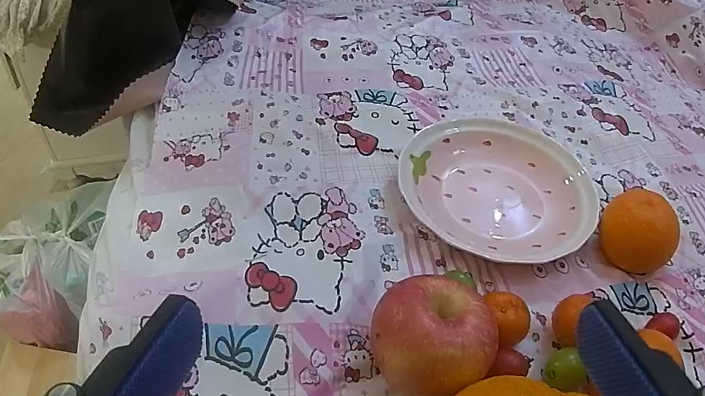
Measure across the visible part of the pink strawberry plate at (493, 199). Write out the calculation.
Actual size ≈ 20.2 cm
Opposite edges: (400, 155), (597, 225)
Size in pixels = √((597 - 400)² + (225 - 155)²) = 209 px
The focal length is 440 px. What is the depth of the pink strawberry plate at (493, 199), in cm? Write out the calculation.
Distance from the camera = focal length · actual size / size in pixels = 440 · 20.2 / 209 = 42.5 cm
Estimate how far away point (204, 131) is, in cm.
45.6
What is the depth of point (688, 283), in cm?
34.6
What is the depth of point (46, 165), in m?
0.880
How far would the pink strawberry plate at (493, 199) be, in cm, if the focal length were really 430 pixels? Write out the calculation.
Distance from the camera = focal length · actual size / size in pixels = 430 · 20.2 / 209 = 41.6 cm
